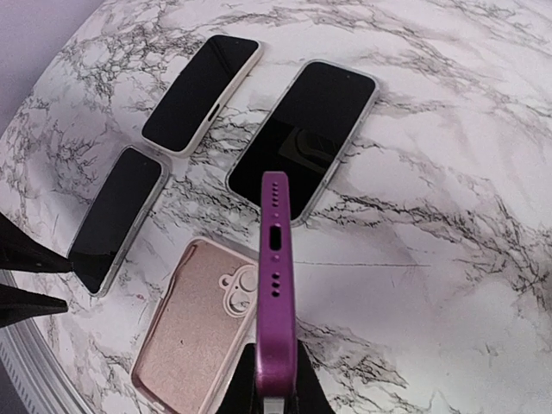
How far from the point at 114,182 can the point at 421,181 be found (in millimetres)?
285

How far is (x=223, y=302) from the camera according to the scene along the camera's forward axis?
8.59 inches

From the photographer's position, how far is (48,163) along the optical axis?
35.4 cm

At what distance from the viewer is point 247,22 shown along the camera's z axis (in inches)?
12.59

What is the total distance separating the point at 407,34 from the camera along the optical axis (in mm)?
252

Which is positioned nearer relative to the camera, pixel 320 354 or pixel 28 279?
pixel 320 354

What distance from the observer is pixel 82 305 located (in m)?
0.257

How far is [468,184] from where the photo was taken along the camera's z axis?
0.637 feet

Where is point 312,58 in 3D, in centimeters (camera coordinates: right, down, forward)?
(4.4, -14.7, 27.2)

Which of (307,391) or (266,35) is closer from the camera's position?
(307,391)

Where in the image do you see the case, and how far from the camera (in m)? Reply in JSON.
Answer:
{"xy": [194, 331], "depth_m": 0.218}

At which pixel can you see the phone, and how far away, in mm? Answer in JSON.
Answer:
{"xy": [276, 285], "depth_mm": 76}

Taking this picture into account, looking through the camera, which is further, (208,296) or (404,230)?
(208,296)

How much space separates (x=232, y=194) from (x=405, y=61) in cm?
20.7

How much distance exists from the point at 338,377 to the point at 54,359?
0.312 meters

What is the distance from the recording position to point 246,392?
6.4 cm

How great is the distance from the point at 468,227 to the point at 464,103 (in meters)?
0.112

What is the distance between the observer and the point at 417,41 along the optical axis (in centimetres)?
24.6

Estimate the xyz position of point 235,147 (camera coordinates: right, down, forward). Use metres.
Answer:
(-0.030, -0.052, 0.262)
